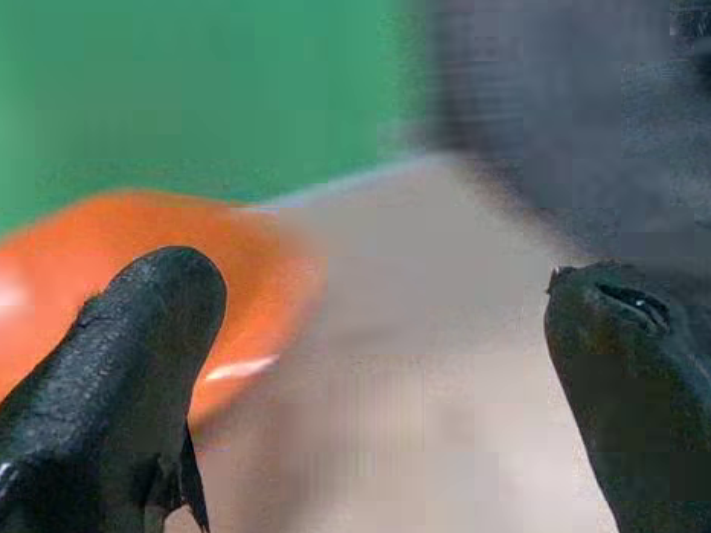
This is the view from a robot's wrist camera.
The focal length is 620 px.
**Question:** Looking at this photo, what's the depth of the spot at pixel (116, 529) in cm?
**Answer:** ~7 cm

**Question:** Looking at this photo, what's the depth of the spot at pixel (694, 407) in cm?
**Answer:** ~7 cm

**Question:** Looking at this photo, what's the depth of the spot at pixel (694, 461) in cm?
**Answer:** ~7 cm

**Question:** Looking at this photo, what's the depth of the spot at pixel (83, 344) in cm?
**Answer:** ~7 cm

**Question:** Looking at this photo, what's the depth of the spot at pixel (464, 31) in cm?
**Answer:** ~53 cm

